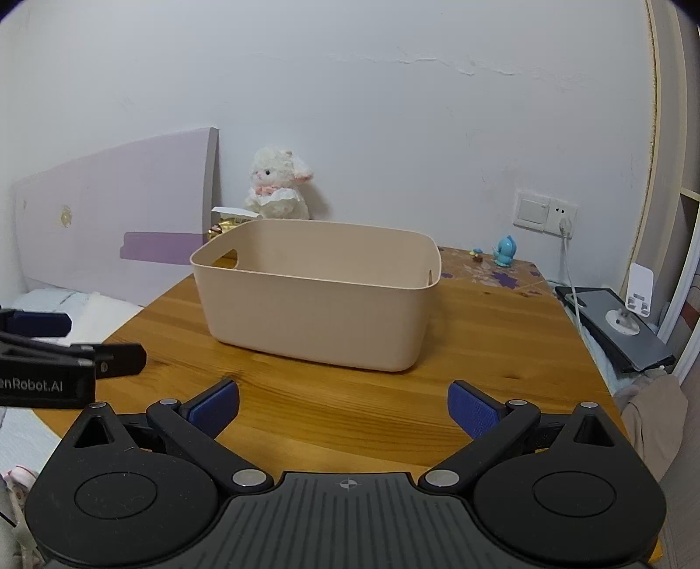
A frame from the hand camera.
estimated depth of the spot at pixel (553, 178) ... 64.9 centimetres
the spot at pixel (538, 422) distance to camera ... 8.0 centimetres
the spot at pixel (78, 199) rearward offset from the spot at pixel (435, 421) ... 56.3 centimetres
depth to the spot at pixel (480, 268) ... 68.7 centimetres
camera-nearest of the spot at pixel (240, 50) and the spot at pixel (299, 386) ... the spot at pixel (299, 386)
